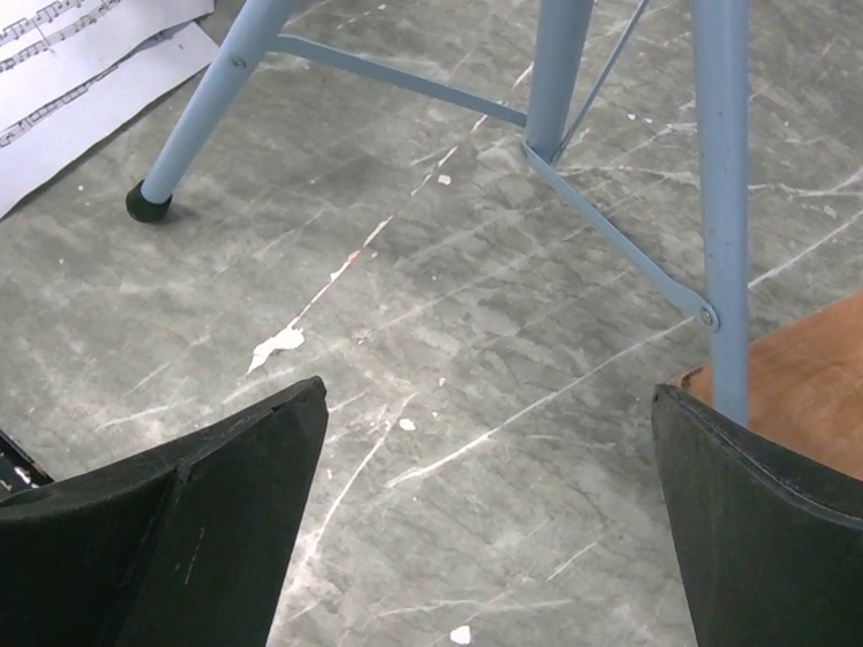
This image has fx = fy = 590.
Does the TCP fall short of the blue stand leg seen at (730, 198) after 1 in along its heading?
yes

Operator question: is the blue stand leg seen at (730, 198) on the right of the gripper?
yes

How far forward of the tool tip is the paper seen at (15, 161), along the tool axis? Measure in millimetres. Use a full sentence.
Depth-wise, along the approach, the paper seen at (15, 161) lies in front of the fingers by 203 mm.

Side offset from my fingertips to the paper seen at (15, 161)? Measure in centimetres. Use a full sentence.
The left-right offset of the paper seen at (15, 161) with respect to the end effector is 28.0 cm to the left.

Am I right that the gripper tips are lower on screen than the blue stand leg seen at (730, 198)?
Yes.

